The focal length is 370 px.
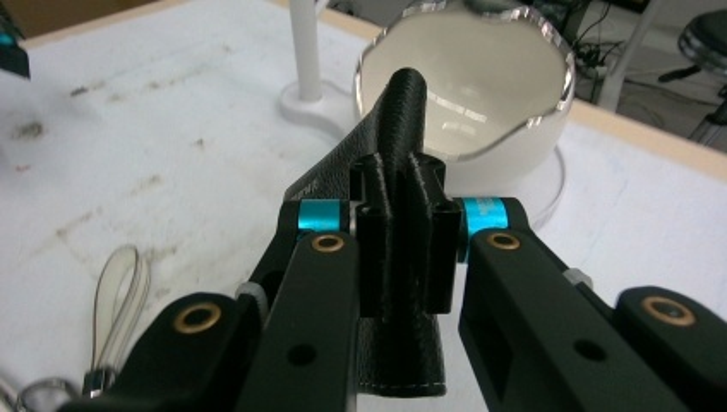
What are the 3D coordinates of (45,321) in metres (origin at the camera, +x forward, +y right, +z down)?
(0.209, -0.179, 0.066)

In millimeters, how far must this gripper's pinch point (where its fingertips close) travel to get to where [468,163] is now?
105

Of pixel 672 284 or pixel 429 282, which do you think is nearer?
pixel 429 282

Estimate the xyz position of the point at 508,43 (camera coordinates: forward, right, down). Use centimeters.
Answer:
(23.2, 9.1, -10.1)

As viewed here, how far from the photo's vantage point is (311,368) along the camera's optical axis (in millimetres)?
48

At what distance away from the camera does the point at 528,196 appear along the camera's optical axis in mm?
265

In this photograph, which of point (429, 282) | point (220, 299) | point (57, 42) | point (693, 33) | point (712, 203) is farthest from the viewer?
point (693, 33)

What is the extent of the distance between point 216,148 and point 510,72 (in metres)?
0.233

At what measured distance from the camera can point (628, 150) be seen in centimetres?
31.8

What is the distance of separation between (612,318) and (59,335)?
0.844 feet

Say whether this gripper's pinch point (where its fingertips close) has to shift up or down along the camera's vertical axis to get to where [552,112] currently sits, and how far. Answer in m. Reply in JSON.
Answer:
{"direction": "up", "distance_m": 0.055}

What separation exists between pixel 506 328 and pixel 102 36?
576mm

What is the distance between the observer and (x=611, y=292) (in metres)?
0.227

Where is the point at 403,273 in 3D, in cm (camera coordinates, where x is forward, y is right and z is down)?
(10.5, 1.2, 1.9)

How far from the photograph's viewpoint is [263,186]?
11.11 inches

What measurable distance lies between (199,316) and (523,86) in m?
0.236

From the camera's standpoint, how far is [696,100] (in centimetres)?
153.5

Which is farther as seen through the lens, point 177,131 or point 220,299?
point 177,131

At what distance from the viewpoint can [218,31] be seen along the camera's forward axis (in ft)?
1.536

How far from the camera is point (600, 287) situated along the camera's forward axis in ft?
0.753

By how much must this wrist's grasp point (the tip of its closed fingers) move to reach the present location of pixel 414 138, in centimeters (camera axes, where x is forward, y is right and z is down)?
(3.6, 1.1, -3.3)

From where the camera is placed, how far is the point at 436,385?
0.097 m

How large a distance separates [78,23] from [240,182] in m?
1.738

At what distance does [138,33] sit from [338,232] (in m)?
0.525

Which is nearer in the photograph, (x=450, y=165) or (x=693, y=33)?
(x=450, y=165)

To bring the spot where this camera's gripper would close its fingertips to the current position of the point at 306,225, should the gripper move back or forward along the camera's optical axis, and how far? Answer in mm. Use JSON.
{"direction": "back", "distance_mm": 24}

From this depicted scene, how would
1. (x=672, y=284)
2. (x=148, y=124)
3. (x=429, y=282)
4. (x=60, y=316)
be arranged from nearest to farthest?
(x=429, y=282)
(x=60, y=316)
(x=672, y=284)
(x=148, y=124)
